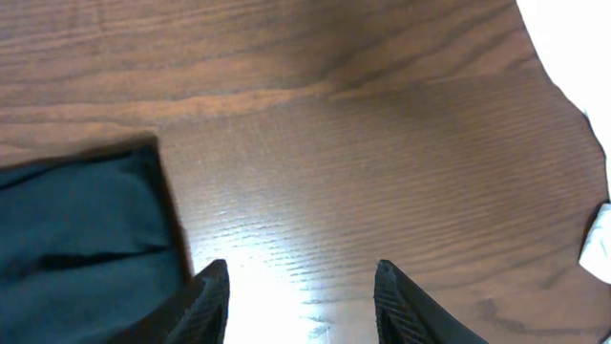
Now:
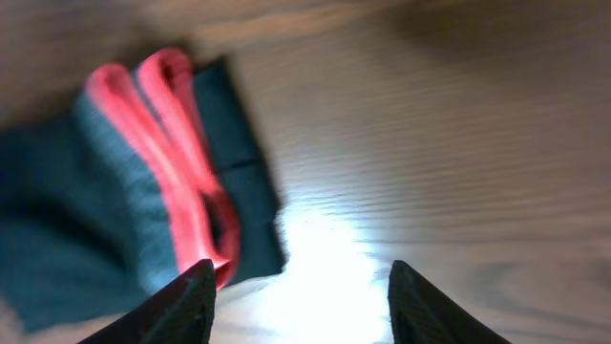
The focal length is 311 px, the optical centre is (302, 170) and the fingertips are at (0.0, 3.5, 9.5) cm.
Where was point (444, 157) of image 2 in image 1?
[357, 221]
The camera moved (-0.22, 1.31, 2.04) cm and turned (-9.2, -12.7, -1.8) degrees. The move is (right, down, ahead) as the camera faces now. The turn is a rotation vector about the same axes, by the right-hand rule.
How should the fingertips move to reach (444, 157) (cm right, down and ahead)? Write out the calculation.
In image 1: (357, 221)
Lens distortion: small
Without the rotation = (357, 221) rotated by (9.2, 12.7, 1.8) degrees = (430, 175)
Parallax in y = 175 - 157 = 18 px
Pixels from centre = 175 - 170 = 5 px
Depth = (focal length × move down - pixels from centre × move ahead) / parallax = (311 × 1.31 - 5 × 2.04) / 18 = (407.41 - 10.2) / 18 = 397.21 / 18 = 22.1 cm
Right of the camera = (x - centre x) × depth / focal length = (444 - 302) × 22.1 / 311 = 10.1 cm
Down from the camera = (y - centre y) × depth / focal length = (157 - 170) × 22.1 / 311 = -0.9 cm
From the fingertips = (right, down, depth) - fingertips = (10.1, -0.9, 22.1) - (0.0, 3.5, 9.5) = (10.1, -4.4, 12.6) cm
Between the fingers? no
